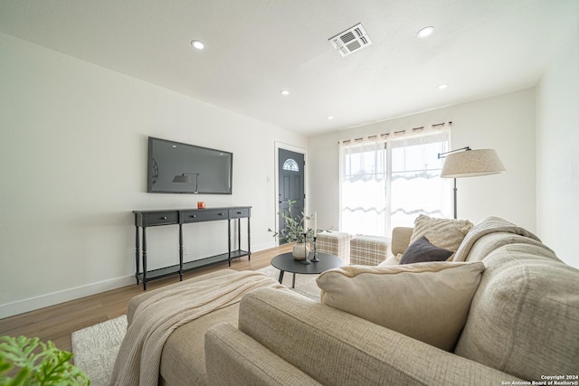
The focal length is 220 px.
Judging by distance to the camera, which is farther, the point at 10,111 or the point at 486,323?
the point at 10,111

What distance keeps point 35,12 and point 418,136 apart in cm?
476

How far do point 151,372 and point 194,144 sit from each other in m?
2.89

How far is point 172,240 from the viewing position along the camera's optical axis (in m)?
3.01

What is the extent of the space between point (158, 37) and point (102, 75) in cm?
104

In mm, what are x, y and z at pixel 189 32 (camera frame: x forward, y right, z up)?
(1937, -886, 1428)

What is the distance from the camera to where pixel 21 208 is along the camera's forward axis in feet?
6.70

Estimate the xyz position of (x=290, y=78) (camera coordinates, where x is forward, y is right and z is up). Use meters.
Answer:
(2.68, 0.02, 1.41)

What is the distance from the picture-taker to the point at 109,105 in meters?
2.52

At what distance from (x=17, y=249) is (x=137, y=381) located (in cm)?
208

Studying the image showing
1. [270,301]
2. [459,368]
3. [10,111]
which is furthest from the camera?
[10,111]

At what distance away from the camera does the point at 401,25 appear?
1867mm

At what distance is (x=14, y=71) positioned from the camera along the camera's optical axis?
2020 millimetres

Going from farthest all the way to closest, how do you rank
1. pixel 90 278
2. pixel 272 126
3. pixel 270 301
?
pixel 272 126, pixel 90 278, pixel 270 301

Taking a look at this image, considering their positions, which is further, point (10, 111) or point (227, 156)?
point (227, 156)

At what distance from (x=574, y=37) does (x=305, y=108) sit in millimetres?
2771

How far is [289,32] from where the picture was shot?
1.94 meters

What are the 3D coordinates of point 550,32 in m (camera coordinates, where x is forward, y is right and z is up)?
(1.96, 2.35, 1.44)

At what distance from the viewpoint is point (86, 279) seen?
2369 mm

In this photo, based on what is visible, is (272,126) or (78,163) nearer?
(78,163)

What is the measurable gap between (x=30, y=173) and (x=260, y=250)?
3.12m

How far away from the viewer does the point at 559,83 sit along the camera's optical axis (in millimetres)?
2143

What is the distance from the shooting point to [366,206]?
440 centimetres
